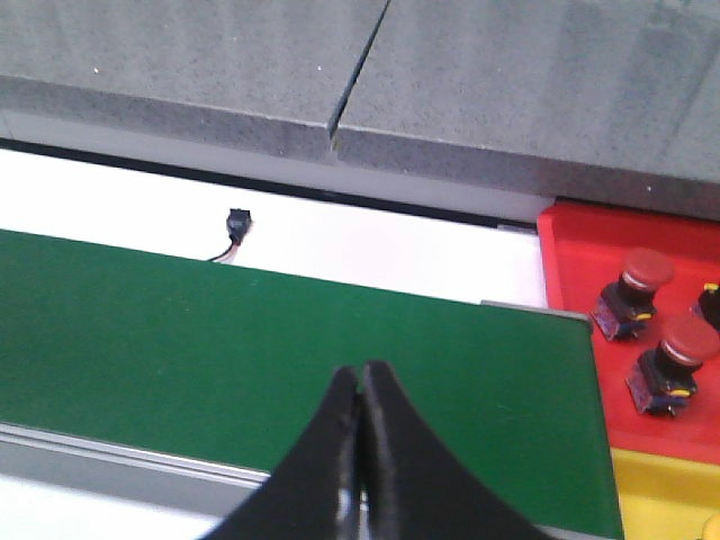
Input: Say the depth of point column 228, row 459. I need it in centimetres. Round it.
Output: 31 cm
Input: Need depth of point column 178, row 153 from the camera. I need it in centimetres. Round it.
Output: 59 cm
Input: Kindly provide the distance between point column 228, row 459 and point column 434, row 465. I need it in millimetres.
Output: 256 mm
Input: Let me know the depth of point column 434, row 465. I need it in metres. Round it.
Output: 0.08 m
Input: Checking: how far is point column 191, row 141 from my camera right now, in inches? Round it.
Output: 22 in
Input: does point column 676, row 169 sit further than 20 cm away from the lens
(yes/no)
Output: Yes
